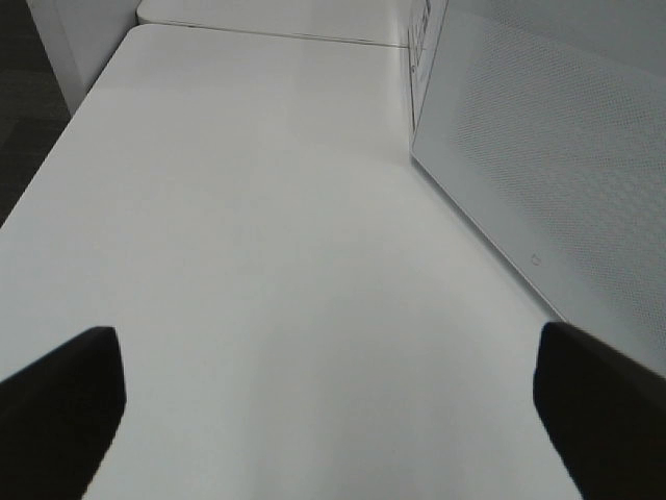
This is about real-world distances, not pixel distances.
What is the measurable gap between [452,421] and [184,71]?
46.1 centimetres

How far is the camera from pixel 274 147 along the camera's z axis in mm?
507

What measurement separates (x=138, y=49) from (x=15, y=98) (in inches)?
47.26

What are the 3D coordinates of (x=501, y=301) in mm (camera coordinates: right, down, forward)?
(133, 58, 402)

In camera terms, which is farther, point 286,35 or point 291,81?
point 286,35

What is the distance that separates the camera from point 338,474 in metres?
0.31

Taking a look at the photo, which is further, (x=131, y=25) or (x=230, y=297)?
(x=131, y=25)

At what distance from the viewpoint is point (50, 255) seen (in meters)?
0.40

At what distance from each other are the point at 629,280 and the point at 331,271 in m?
0.20

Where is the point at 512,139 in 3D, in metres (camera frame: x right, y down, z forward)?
(0.132, -0.064, 0.377)

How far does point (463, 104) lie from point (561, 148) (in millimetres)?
104

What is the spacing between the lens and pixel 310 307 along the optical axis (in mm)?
386

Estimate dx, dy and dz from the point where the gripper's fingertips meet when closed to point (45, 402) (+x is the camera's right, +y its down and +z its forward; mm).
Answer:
(-49, -1, -31)

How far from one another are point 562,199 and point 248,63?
39.8 centimetres

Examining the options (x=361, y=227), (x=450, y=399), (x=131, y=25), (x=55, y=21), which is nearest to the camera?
(x=450, y=399)

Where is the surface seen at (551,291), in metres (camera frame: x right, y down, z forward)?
(0.165, 0.048, 0.389)

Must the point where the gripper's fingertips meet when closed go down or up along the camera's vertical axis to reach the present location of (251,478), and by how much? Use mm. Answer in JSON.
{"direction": "down", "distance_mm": 117}

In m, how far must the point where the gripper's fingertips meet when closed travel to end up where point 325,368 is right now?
0.24

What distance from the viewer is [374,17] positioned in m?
0.69

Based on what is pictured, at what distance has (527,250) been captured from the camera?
403mm

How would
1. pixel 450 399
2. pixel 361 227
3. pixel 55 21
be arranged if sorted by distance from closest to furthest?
pixel 450 399 < pixel 361 227 < pixel 55 21

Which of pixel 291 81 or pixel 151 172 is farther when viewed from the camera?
pixel 291 81

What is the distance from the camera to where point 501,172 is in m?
0.40

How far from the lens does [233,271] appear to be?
40.4 centimetres

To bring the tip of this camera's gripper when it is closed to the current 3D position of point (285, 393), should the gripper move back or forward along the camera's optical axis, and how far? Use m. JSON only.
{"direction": "forward", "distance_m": 0.221}

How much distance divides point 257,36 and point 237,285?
37.5cm

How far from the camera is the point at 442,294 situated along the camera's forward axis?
0.40 meters
